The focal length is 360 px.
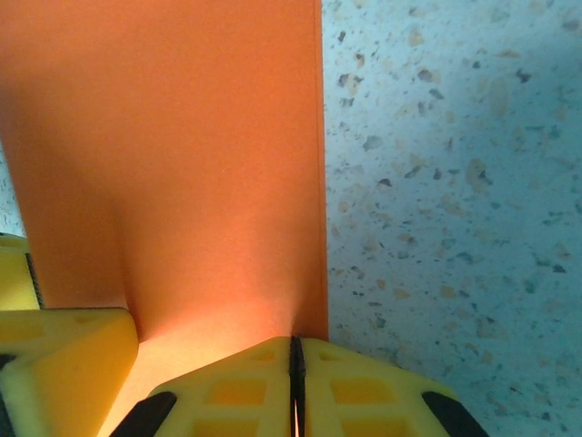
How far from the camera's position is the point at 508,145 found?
2.31 inches

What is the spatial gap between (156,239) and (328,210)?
49 millimetres

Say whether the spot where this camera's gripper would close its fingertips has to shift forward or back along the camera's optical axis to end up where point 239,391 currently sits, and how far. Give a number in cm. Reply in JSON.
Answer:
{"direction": "back", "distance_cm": 2.2}

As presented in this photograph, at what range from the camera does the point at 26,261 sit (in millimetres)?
121

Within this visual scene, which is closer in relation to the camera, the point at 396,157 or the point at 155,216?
the point at 396,157

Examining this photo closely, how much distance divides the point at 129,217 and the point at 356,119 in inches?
2.64

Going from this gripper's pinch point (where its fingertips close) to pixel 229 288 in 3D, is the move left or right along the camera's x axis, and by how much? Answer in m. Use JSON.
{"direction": "left", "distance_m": 0.018}

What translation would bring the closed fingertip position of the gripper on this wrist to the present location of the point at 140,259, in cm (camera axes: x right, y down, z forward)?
(-4.4, -2.4, 0.8)

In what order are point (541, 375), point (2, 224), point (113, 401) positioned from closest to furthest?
1. point (541, 375)
2. point (113, 401)
3. point (2, 224)

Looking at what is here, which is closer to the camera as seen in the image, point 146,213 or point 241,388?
point 241,388

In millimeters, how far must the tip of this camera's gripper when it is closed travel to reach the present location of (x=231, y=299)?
22

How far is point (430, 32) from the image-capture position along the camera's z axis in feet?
0.197

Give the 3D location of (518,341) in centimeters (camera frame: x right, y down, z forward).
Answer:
(4.2, 2.2, 6.6)

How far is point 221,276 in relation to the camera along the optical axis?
9.3cm

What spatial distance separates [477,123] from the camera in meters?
0.060

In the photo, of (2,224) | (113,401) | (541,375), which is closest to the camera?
(541,375)

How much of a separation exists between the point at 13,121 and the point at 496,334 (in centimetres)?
13.6

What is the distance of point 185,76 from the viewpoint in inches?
3.24

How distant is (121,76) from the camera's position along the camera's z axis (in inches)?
3.48

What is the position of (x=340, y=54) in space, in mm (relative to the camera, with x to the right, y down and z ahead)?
(9, -33, 69)

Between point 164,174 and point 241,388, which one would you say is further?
point 164,174

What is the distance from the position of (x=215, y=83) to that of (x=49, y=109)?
0.174 feet

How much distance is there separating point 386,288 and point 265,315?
33 mm

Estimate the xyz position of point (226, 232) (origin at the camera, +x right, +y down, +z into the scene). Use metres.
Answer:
(-0.016, 0.003, 0.089)

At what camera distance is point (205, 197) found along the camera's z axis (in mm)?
89

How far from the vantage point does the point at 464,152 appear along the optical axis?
0.062 m
